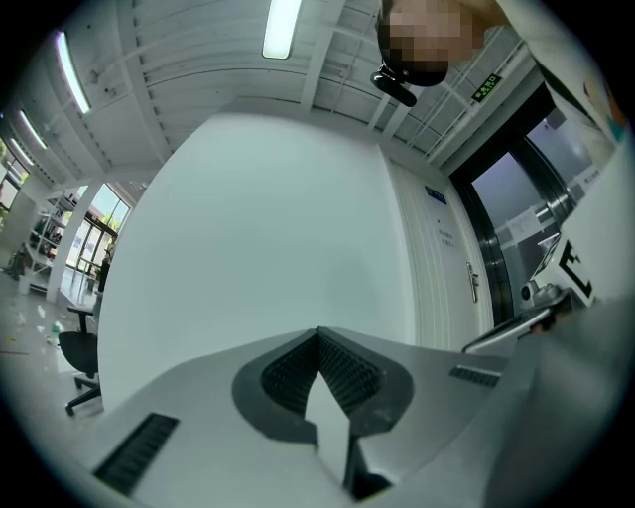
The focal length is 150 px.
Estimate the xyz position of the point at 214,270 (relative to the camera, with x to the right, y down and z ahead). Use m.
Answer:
(-0.396, 0.058, 0.506)

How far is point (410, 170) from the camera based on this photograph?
1249mm

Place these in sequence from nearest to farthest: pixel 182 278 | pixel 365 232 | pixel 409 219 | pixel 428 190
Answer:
pixel 182 278
pixel 365 232
pixel 409 219
pixel 428 190

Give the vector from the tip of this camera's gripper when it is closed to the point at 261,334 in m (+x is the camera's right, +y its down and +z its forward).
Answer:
(-0.209, 0.229, 0.365)

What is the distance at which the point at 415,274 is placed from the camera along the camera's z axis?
30.47 inches

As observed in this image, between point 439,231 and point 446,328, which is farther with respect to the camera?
point 439,231

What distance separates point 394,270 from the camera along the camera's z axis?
728mm

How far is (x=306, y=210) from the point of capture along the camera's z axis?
2.334 ft

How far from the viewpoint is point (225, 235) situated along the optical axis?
0.564 metres

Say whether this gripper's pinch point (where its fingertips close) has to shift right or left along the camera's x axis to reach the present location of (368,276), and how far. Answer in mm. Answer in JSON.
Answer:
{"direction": "right", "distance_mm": 226}

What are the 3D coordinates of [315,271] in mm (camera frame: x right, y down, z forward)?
(-14, 67, 615)

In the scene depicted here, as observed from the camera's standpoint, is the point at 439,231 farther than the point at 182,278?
Yes

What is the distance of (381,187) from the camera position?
0.958m

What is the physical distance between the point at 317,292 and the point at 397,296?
407 millimetres

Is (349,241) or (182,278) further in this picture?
(349,241)

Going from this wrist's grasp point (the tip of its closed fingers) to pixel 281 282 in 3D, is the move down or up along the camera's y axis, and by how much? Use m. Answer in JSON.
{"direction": "down", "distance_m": 0.051}

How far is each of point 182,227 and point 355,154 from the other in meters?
1.232

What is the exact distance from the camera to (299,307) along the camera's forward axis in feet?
1.794

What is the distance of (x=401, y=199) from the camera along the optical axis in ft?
3.210

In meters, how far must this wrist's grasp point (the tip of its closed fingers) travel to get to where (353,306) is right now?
0.539

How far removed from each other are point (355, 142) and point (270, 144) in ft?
2.477

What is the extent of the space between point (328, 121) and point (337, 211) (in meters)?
1.150

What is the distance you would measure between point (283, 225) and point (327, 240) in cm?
21.3

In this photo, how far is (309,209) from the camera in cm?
71.9

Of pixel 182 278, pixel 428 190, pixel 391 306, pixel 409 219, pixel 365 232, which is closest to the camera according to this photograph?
pixel 182 278

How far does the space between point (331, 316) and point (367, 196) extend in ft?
2.369

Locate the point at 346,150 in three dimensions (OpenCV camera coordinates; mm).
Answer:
(223, -825, 1025)
